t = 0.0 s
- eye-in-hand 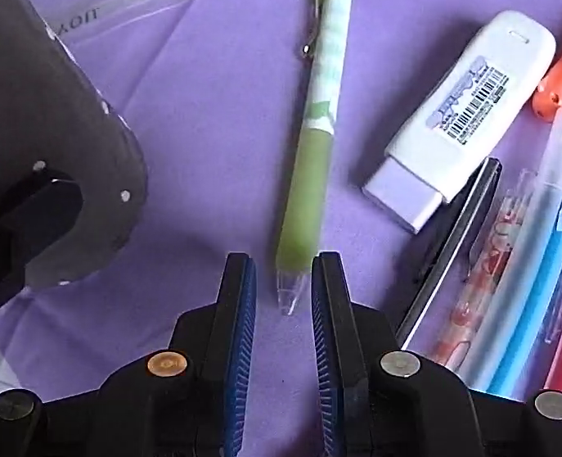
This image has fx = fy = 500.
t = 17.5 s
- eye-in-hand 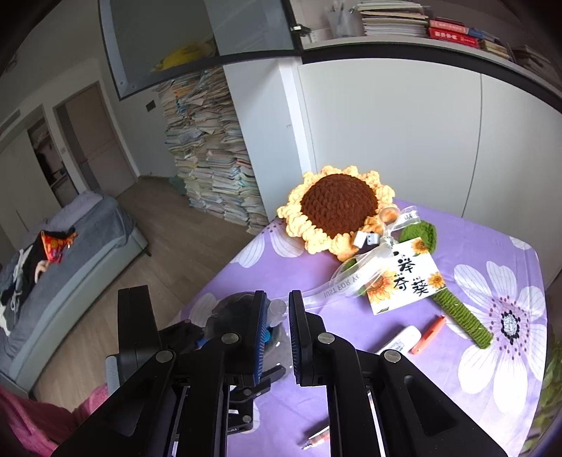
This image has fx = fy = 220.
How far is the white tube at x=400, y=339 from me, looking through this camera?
7.9 inches.
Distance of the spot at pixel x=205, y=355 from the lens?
2.6 inches.
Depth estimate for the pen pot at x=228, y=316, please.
7.4 inches.
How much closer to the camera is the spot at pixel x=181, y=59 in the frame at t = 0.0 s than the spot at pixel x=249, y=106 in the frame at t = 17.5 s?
17.8 inches.
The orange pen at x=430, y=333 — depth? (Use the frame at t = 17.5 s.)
7.7 inches.
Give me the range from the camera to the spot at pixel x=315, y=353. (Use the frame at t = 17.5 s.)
2.8 inches.
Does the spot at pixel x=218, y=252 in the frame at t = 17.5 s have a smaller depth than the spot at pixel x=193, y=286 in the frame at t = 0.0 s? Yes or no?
No.
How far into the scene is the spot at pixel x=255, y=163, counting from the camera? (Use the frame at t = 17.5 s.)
31.6 inches.
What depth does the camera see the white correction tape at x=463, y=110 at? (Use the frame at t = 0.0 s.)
5.3 inches.
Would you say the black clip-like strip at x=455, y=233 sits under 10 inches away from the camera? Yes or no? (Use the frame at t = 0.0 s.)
Yes.
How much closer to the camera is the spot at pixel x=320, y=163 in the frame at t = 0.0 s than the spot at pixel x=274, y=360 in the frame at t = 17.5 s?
1.1 inches.
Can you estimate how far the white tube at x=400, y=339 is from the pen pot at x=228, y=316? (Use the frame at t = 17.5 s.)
7.5 inches.
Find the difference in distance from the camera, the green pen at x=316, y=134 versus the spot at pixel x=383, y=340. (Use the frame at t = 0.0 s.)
2.2 inches.
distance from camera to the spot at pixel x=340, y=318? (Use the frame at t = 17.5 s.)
10.3 inches.
